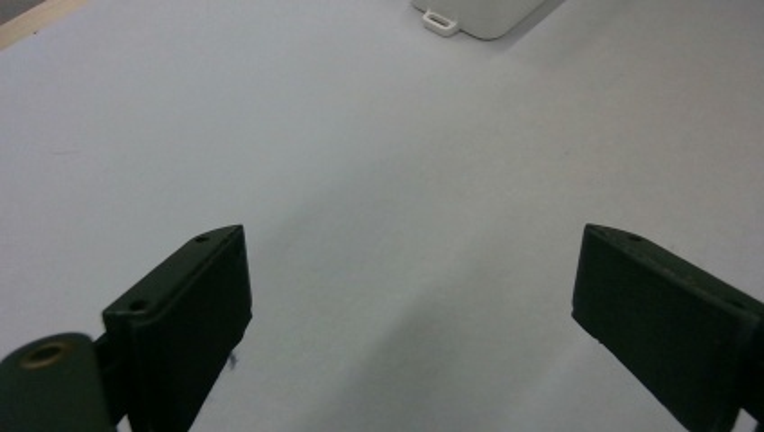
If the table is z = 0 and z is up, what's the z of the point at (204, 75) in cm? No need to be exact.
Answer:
Its height is 0 cm.
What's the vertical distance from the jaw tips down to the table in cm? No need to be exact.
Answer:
The tips are 5 cm up.
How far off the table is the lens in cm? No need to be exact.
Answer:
It's 15 cm up.
